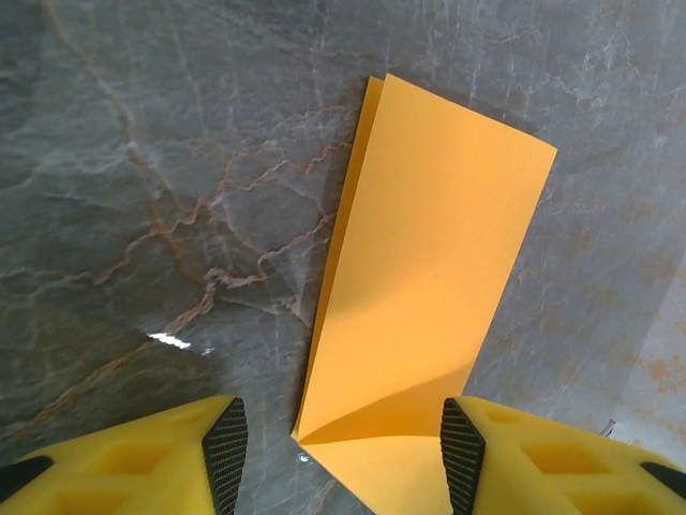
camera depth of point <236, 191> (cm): 8.2
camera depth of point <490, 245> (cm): 15.3
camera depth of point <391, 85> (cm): 9.9
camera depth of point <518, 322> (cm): 21.0
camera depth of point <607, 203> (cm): 24.3
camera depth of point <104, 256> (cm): 6.9
